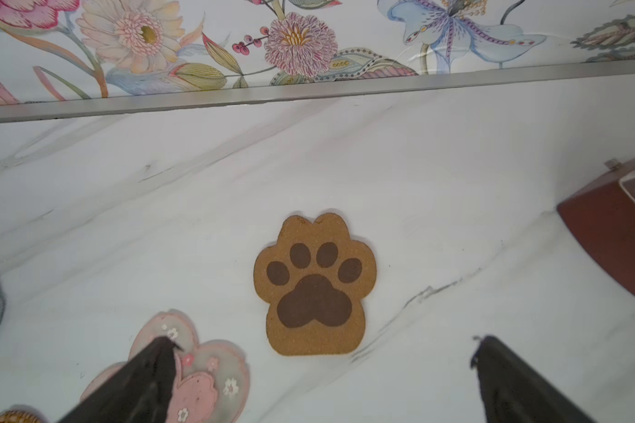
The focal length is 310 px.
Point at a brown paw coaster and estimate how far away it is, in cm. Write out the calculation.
Location: (316, 270)
Edges: (255, 285), (374, 282)
Apparent span = sqrt((374 - 255)^2 + (285 - 282)^2) = 119 px
Actual span: about 11.4 cm
Distance from the camera = focal length * actual span / apparent span = 310 * 11.4 / 119 = 29.7 cm
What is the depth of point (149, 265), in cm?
32.0
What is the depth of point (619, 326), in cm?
25.5
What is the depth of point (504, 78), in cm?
37.9
